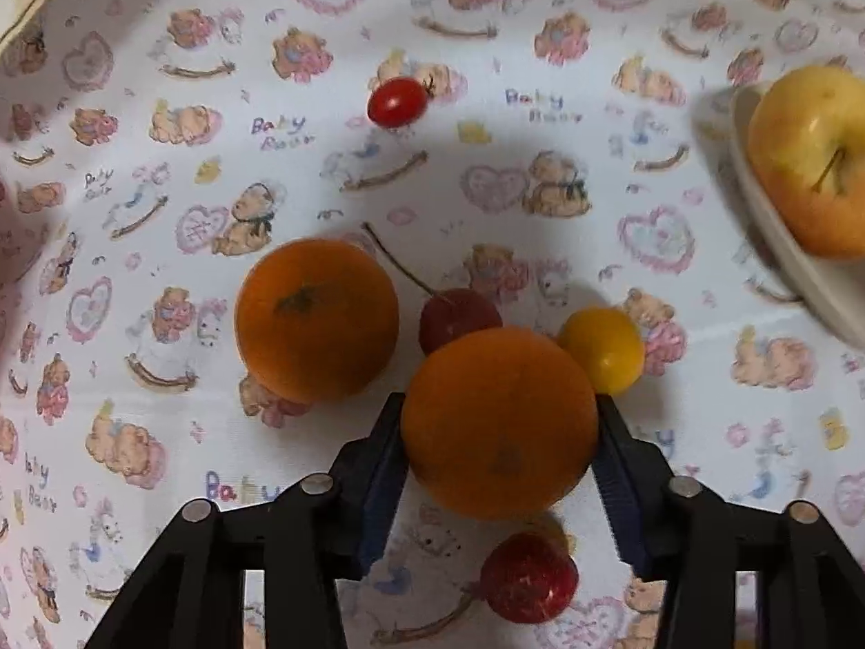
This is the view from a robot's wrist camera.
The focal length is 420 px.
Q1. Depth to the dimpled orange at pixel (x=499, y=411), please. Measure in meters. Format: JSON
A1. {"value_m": 0.091}

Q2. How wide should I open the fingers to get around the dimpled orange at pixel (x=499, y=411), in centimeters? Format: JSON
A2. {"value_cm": 4.7}

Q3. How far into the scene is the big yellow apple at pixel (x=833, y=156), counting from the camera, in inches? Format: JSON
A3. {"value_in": 4.6}

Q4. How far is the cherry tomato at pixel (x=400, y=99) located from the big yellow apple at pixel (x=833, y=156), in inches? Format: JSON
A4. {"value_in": 7.2}

